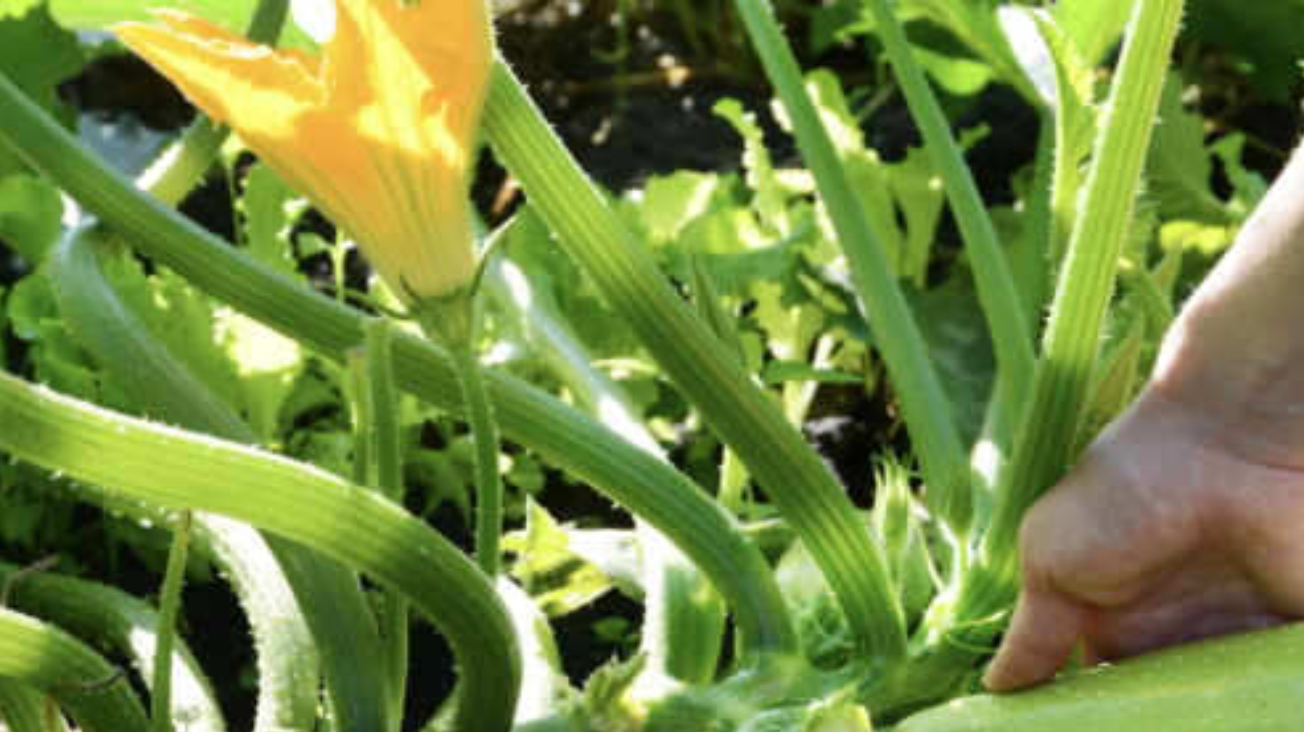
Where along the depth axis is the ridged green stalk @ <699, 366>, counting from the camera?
It's about 28.0 inches away.
